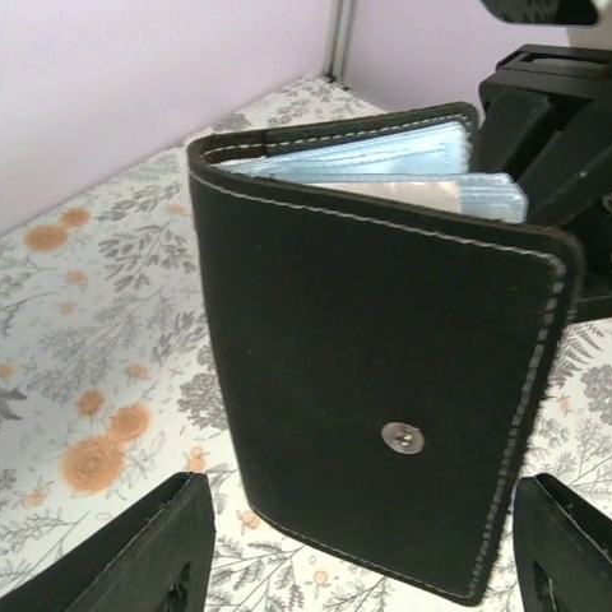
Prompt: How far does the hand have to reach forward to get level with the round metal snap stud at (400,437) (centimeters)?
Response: It's 2.0 cm.

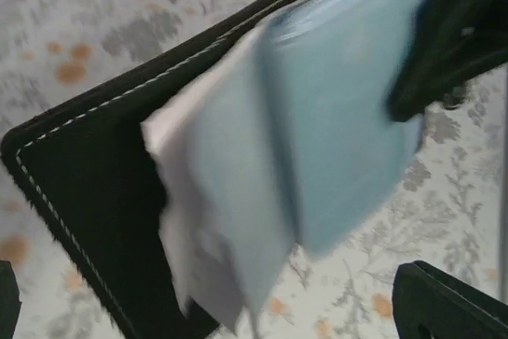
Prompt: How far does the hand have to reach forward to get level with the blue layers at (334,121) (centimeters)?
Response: It's 4.6 cm.

